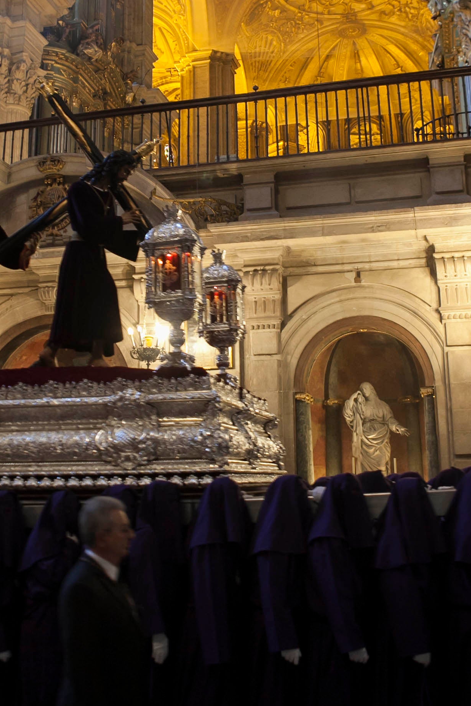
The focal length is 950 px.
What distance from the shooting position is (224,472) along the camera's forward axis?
4336 mm

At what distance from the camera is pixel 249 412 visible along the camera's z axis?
4900mm

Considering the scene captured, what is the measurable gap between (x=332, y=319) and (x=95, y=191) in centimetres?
491

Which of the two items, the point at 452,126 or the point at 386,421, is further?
the point at 452,126

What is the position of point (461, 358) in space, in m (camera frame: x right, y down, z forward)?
(2.13, 0.04, 9.13)

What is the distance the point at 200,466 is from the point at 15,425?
41.6 inches

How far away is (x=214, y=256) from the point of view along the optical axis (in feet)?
17.8

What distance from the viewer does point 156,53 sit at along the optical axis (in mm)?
27216

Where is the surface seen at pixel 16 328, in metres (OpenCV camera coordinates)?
(-2.49, -0.28, 10.66)

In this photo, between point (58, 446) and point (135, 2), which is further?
point (135, 2)

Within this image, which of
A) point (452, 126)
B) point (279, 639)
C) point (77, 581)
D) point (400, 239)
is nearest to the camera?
point (77, 581)

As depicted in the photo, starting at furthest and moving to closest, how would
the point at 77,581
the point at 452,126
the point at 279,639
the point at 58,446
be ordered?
1. the point at 452,126
2. the point at 58,446
3. the point at 279,639
4. the point at 77,581

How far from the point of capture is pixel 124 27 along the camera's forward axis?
63.0 ft

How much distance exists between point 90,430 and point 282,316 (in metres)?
5.24

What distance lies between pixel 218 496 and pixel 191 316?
134cm

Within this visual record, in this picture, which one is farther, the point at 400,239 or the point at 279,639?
the point at 400,239

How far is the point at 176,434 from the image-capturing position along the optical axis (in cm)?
442

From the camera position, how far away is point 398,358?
9695mm

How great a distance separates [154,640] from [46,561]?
1.83 ft

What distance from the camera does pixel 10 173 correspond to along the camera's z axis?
10276 mm

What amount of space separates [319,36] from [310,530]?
28.8 meters

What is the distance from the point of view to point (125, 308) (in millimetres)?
10324

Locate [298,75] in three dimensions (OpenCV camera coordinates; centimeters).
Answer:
(216, -942, 3152)
